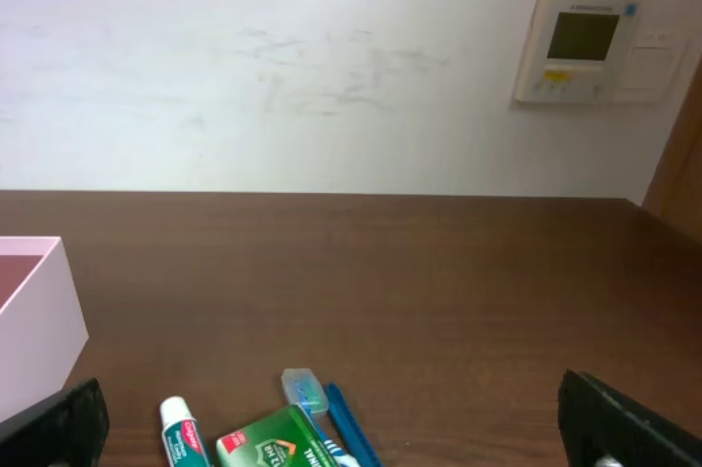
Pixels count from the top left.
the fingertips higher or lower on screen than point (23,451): higher
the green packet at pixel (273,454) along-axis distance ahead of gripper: 9.6 centimetres
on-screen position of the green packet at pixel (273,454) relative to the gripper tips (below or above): below
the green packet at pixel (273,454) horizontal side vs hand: left
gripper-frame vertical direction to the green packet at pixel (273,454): down
